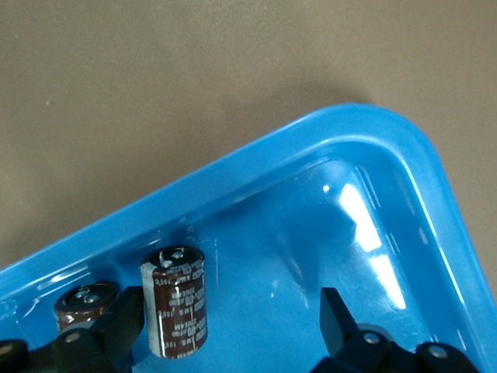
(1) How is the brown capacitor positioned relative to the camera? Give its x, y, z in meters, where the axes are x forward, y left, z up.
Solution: 0.135, 0.033, -0.051
